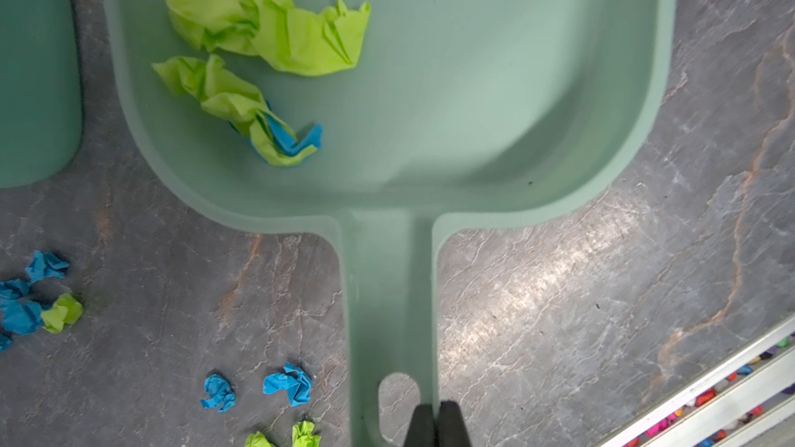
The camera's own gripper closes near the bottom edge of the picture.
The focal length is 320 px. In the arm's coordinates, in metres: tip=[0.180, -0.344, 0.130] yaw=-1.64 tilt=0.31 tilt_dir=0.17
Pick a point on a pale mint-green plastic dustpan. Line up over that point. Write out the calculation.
Pale mint-green plastic dustpan: pixel (490, 113)
Spot straight below the gripper: (439, 293)
Offset right in the image ≈ 0.021 m
Offset up in the image ≈ 0.090 m
Image right, in the arm's axes = (cos(yaw), sin(yaw)) = (cos(-1.64), sin(-1.64)) = (-0.069, -0.998)
Image up, in the arm's axes = (-sin(yaw), cos(yaw)) = (0.998, -0.069)
Move = offset right * image right + offset up * image up = 0.021 * (-0.069, -0.998) + 0.090 * (0.998, -0.069) = (0.088, -0.027) m
Goal = tip + move = (0.180, -0.344) + (0.088, -0.027) = (0.268, -0.371) m
Length of the move = sqrt(0.088^2 + (-0.027)^2) = 0.092 m
Lined up to begin with (within 0.02 m)? 0.092 >= 0.02, so no
